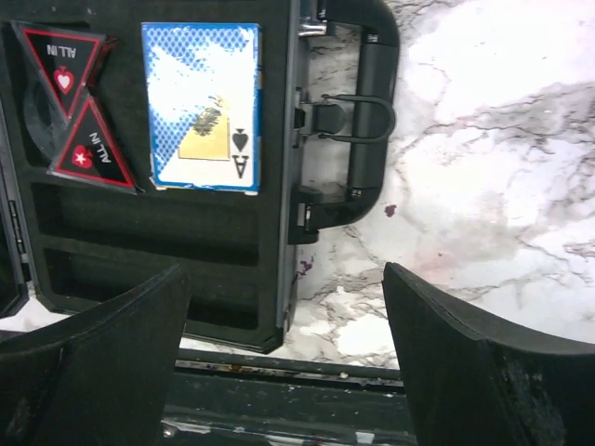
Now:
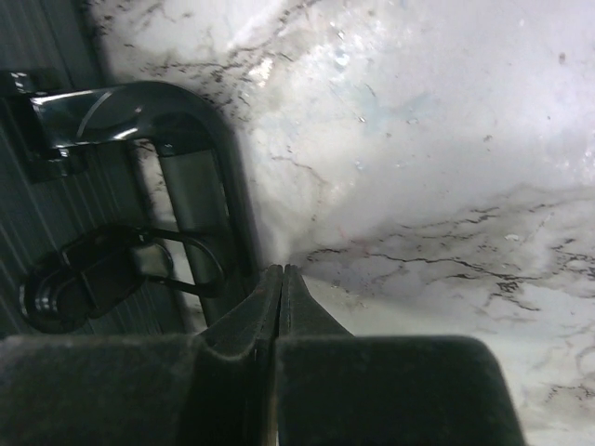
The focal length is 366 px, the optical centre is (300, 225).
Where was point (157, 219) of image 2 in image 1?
hidden
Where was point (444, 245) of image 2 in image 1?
[512, 118]
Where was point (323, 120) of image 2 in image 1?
[459, 42]
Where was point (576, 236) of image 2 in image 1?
[576, 109]
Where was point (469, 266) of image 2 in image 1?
[523, 130]
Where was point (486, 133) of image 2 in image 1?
[544, 55]
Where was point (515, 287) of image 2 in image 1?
[544, 141]
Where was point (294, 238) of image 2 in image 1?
[418, 117]
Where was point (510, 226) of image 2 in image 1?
[547, 105]
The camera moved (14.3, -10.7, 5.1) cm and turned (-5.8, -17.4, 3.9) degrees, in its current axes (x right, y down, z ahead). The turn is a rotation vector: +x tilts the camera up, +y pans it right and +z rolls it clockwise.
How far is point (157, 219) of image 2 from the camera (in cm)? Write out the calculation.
In image 1: hidden, so can't triangulate
Depth by eye ≈ 18.4 cm
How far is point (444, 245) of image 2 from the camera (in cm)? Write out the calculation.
In image 1: (512, 118)
Lens distortion: small
With the camera's turn undone = (512, 118) rotated by (5.8, 17.4, -3.9) degrees = (702, 15)
Shift in x = 702 - 444 = 258 px
Pixels from centre = 702 - 300 = 402 px
Depth = (focal length * move right - pixels from centre * move ahead) / shift = (366 * 14.3 - 402 * 5.1) / 258 = (5233.8 - 2050.2) / 258 = 3183.6 / 258 = 12.3 cm
